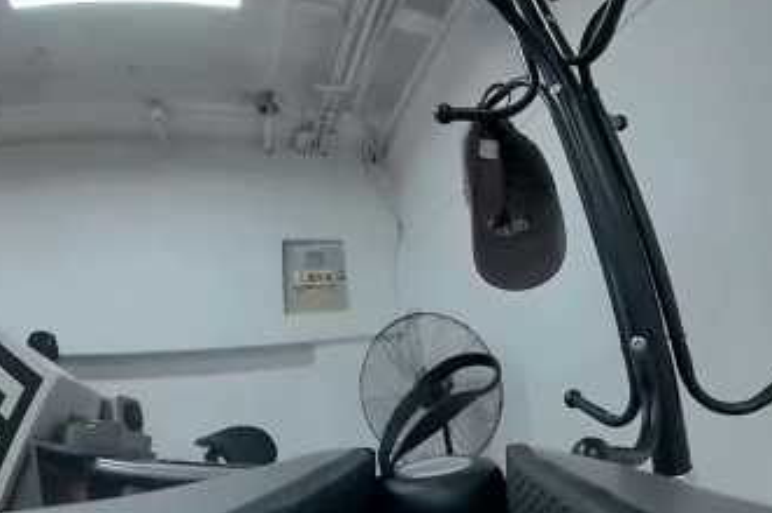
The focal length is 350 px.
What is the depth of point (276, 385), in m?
2.258
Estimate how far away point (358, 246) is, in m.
2.848
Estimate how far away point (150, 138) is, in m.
2.325
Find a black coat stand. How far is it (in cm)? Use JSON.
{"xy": [607, 213], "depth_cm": 28.4}
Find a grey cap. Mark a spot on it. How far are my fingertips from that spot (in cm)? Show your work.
Where the fingertips would meet: pixel (413, 446), depth ≈ 10.7 cm
Grey cap: pixel (514, 213), depth ≈ 54.4 cm
Forward = object depth - fingertip depth = 54.4 - 10.7 = 43.7 cm
Right of the fingertips ≈ 13.1 cm
Down from the fingertips ≈ -15.9 cm
Total distance = √(forward² + right² + down²) = √(43.7² + 13.1² + (-15.9)²) = 48.3 cm
